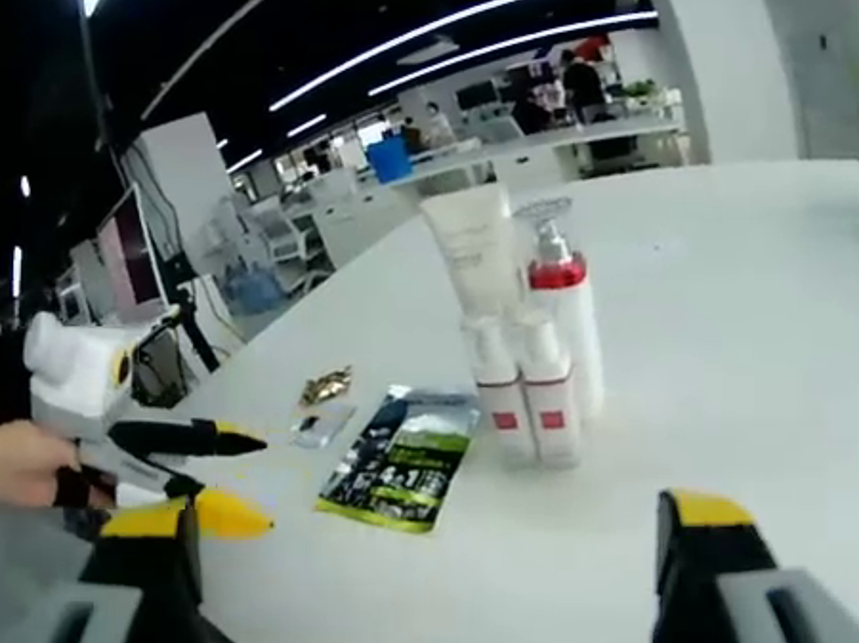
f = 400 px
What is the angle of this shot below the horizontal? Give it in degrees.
25 degrees.

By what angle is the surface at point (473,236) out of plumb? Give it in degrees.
5 degrees.

